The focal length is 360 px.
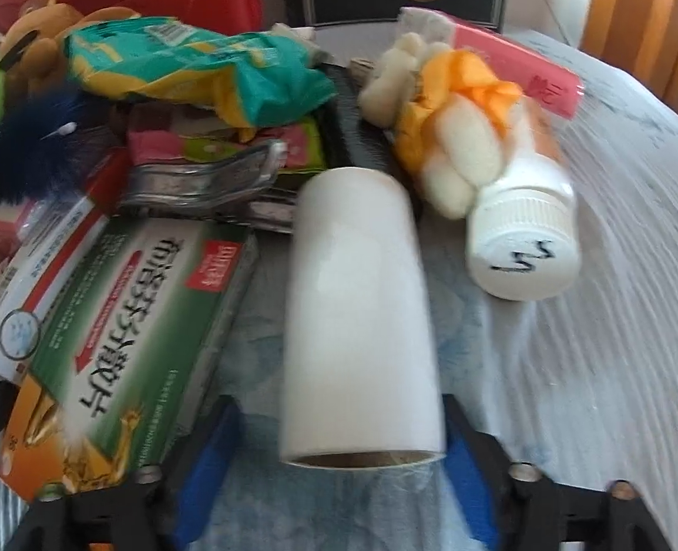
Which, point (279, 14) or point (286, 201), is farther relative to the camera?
point (279, 14)

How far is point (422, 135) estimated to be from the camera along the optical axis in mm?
140

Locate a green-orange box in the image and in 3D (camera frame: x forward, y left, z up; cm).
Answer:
(126, 352), at (11.6, 7.9, -2.7)

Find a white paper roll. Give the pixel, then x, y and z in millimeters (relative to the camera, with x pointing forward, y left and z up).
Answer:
[358,316], at (96, -5, -11)

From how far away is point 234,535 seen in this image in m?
0.10

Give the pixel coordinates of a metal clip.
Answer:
(203,180)

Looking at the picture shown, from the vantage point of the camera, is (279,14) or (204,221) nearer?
(204,221)

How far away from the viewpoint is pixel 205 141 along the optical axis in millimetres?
154

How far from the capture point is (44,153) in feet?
0.40

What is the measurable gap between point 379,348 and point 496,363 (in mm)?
64

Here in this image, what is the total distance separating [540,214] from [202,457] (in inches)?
5.10

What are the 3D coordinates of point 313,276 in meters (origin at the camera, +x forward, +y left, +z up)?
(0.108, 0.008, 0.000)

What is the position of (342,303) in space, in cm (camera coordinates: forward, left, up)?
(9.9, -0.1, -0.8)

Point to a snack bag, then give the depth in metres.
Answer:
(203, 63), 0.113 metres

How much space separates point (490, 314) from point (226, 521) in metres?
0.13

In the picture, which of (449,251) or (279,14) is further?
(279,14)

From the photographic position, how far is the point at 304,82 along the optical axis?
0.482 ft

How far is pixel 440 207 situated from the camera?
0.466 ft

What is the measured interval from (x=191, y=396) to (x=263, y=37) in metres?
0.14

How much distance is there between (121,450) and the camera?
9.4 centimetres

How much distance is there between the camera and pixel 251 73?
0.392 ft
